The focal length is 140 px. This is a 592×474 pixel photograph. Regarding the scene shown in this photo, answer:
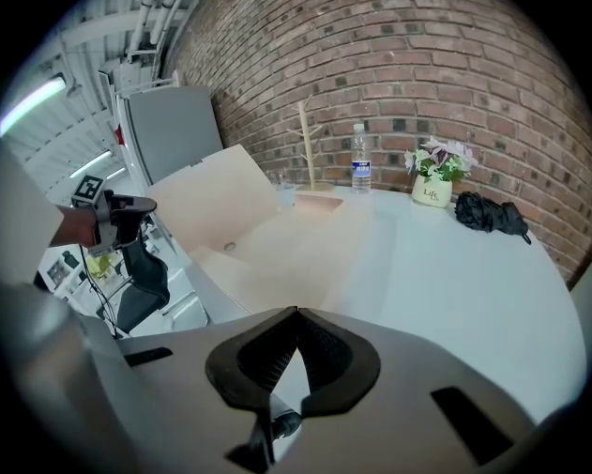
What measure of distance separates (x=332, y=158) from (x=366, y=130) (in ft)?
0.56

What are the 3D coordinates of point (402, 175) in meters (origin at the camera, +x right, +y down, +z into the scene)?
(0.378, -0.222, 0.411)

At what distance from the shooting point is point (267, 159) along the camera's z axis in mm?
734

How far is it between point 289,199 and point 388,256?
1.375ft

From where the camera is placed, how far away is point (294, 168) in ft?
2.21

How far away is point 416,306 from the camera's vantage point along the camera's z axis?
14.0 centimetres

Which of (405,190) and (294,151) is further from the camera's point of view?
(294,151)

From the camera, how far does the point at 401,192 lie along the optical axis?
42.9 centimetres

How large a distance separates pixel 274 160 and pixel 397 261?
744 mm

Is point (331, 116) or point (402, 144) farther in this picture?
point (331, 116)

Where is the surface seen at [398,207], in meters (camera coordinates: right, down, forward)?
(0.292, -0.083, 0.347)

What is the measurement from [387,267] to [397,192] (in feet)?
1.25

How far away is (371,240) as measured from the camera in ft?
0.86

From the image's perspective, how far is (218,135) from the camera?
2.419 feet

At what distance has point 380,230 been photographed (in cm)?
28.2

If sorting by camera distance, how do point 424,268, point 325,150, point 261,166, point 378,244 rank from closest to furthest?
point 424,268 → point 378,244 → point 325,150 → point 261,166

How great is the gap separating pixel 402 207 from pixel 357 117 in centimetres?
35.1

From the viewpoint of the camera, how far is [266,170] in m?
0.79

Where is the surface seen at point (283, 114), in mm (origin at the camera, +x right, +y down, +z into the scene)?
(-56, -561, 529)

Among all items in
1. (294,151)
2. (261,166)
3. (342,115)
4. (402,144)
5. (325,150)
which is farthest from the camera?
(261,166)

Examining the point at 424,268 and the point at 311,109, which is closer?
the point at 424,268

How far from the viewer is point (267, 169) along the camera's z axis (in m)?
0.78

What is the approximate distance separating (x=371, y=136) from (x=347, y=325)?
0.57 m
